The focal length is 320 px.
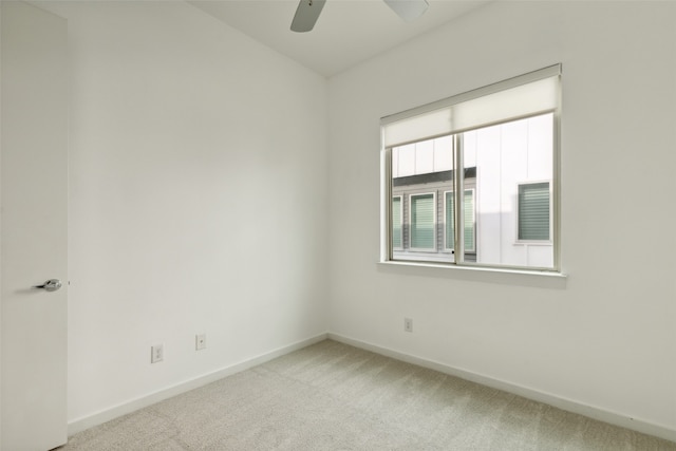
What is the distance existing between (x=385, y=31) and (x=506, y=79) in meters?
1.08

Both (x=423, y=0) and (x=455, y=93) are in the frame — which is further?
(x=455, y=93)

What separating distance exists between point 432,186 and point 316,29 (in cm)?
166

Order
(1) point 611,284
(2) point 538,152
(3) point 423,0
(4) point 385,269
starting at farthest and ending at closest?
(4) point 385,269
(2) point 538,152
(1) point 611,284
(3) point 423,0

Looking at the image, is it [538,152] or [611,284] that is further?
[538,152]

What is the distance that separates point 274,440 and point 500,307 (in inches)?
68.7

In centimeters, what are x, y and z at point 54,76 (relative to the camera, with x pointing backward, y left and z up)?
(-170, 152, 80)

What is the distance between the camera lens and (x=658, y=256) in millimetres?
1771

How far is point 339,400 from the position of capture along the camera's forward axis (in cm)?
219

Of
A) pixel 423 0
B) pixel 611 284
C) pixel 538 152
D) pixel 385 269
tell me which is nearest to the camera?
pixel 423 0

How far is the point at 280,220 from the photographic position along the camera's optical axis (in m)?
3.01

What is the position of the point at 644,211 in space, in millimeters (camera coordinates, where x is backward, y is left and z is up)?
(-1804, -1740, 78)

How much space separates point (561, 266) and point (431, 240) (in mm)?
1052

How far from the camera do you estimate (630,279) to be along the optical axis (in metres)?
1.85

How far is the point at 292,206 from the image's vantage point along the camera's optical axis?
123 inches

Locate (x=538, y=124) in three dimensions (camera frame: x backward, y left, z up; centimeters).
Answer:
(-237, -149, 75)

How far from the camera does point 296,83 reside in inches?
125

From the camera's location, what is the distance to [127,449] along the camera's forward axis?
5.57ft

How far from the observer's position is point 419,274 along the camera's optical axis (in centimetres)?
277

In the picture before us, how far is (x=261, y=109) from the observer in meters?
2.86

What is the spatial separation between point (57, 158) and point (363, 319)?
2640 mm

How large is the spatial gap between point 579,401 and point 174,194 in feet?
9.90

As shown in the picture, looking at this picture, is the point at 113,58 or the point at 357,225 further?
the point at 357,225
